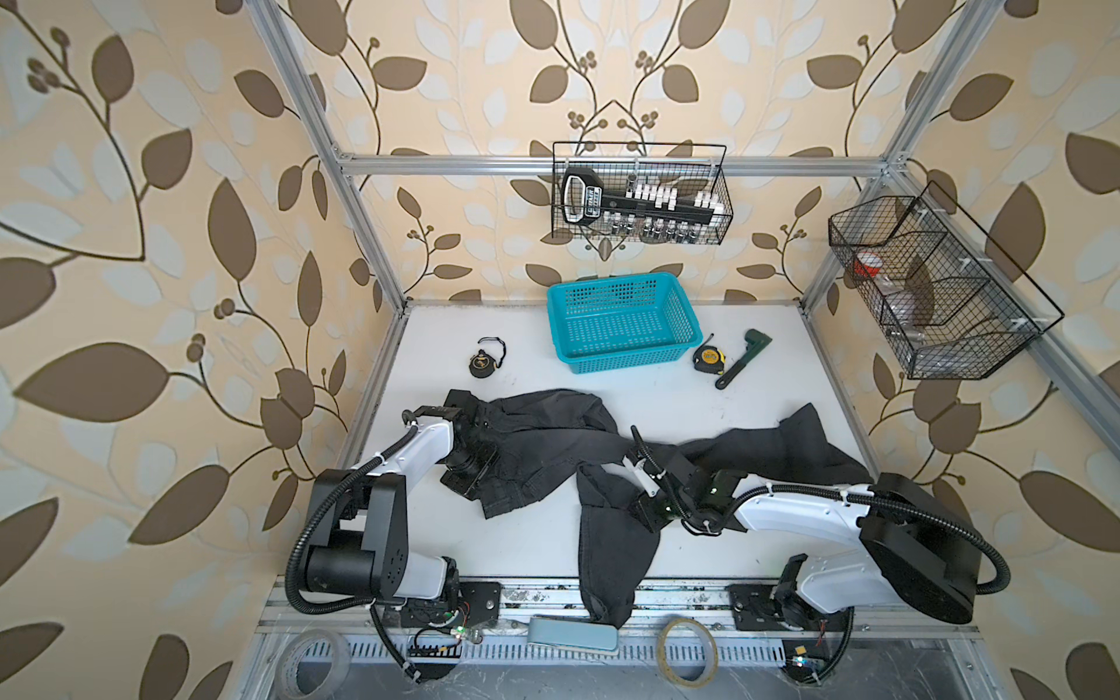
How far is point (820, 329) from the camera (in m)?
1.23
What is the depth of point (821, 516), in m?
0.50
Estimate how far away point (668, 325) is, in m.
1.16
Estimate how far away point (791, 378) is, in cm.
107.0
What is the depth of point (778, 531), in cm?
57.4
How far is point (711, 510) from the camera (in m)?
0.63
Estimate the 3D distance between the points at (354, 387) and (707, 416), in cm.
85.8
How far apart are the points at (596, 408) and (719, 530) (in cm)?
36.5
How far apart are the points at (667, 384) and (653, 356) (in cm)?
7.9
